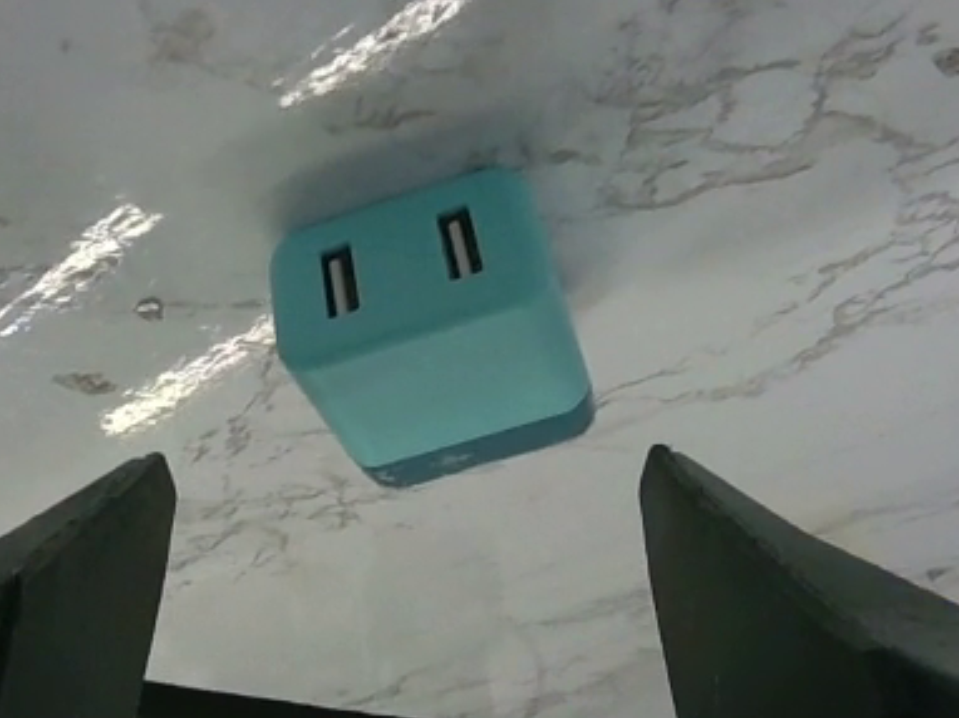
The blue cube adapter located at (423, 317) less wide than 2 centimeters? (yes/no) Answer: no
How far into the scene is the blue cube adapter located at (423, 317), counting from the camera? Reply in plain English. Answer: Somewhere near 13.5 centimeters.
